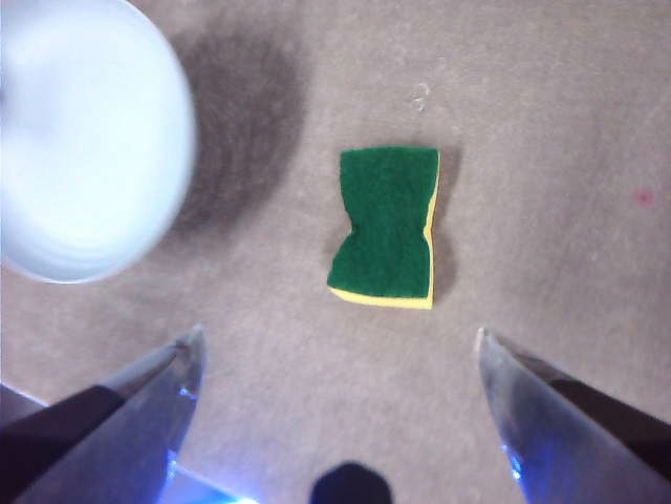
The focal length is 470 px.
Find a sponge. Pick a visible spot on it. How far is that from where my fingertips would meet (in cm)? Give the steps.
Where the fingertips would meet: at (343, 341), depth ≈ 13.4 cm
Sponge: at (383, 263), depth ≈ 29.3 cm
Ahead = object depth - fingertip depth = 29.3 - 13.4 = 15.9 cm
Right of the fingertips ≈ 2.5 cm
Down from the fingertips ≈ -1.8 cm
Total distance = sqrt(ahead^2 + right^2 + down^2) = sqrt(15.9^2 + 2.5^2 + (-1.8)^2) = 16.2 cm
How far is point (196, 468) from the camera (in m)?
0.07
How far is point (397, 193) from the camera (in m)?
0.31
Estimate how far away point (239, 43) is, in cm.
41.7
